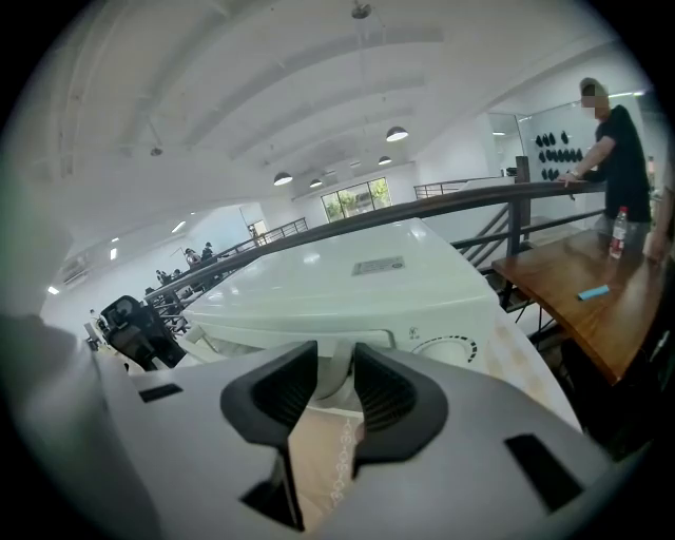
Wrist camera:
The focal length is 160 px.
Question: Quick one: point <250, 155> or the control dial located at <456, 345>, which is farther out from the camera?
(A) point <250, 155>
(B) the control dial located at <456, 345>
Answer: (A) point <250, 155>

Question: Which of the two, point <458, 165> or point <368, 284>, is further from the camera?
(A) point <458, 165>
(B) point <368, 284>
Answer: (A) point <458, 165>

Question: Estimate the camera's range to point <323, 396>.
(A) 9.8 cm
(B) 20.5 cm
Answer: (A) 9.8 cm

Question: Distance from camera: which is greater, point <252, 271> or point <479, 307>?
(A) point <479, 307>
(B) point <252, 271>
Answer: (B) point <252, 271>

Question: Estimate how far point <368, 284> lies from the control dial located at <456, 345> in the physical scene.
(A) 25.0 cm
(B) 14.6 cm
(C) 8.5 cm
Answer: (C) 8.5 cm

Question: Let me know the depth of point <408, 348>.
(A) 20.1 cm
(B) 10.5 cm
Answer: (B) 10.5 cm

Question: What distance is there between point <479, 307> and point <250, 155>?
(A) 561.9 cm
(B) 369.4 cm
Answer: (A) 561.9 cm

